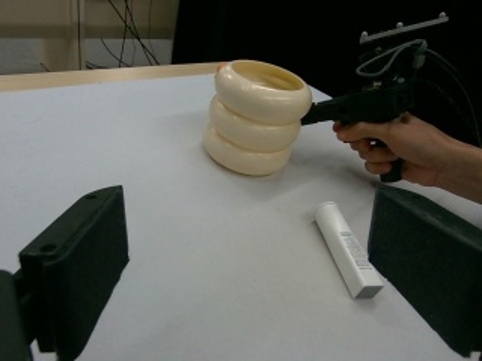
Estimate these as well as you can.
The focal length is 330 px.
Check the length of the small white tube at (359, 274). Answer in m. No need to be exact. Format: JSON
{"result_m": 0.09}

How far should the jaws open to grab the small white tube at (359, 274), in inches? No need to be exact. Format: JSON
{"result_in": 1}

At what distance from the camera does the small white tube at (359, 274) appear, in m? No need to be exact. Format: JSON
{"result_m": 0.25}

